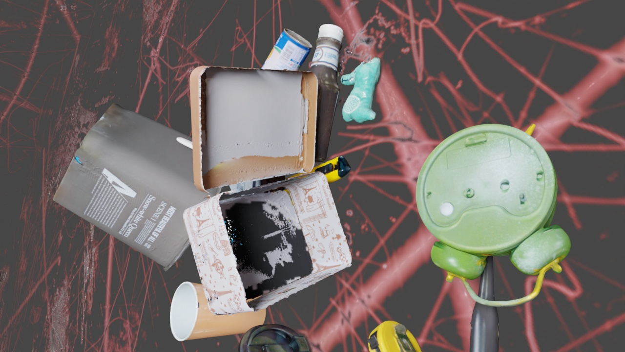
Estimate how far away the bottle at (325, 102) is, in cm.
64.1
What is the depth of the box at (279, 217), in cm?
52.6
